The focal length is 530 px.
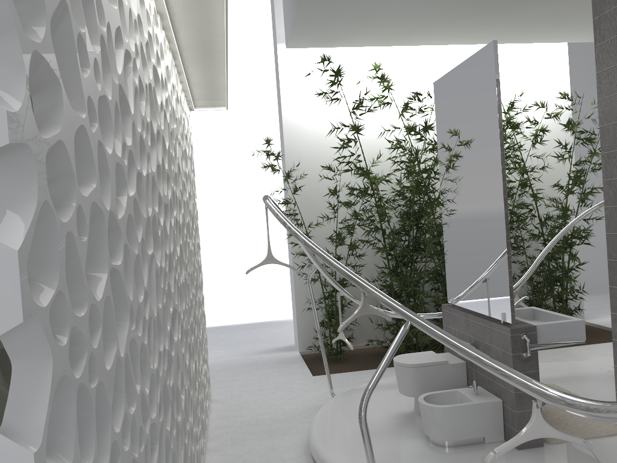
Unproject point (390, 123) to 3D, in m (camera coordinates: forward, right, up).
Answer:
(7.81, 1.20, 1.58)

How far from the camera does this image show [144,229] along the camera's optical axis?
2.00 meters

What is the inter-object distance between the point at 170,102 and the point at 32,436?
2976 mm

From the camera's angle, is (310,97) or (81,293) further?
(310,97)

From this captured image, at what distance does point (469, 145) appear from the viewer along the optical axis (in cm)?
419

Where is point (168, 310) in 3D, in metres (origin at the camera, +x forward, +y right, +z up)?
(2.57, -0.67, -0.38)

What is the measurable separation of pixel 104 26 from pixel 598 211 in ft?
36.8

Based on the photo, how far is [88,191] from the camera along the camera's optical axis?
1235 millimetres

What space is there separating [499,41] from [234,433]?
5728 mm

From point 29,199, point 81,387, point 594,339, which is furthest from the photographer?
point 594,339

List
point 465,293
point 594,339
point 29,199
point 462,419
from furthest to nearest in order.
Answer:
1. point 594,339
2. point 465,293
3. point 462,419
4. point 29,199

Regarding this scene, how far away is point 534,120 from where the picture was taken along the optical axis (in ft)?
24.5

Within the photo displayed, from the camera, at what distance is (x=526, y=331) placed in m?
3.70

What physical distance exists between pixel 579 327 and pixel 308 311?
4333 mm

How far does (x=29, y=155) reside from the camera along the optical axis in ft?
2.87

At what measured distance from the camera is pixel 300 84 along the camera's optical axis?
7.61 m

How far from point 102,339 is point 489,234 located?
328cm

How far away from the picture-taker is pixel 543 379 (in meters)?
5.18

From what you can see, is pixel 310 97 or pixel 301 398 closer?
pixel 301 398

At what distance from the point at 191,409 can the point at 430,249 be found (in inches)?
163

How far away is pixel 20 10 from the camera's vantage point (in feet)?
3.20

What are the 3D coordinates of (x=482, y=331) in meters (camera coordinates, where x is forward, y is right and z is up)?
(4.10, 1.33, -0.77)

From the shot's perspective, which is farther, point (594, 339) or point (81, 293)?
point (594, 339)
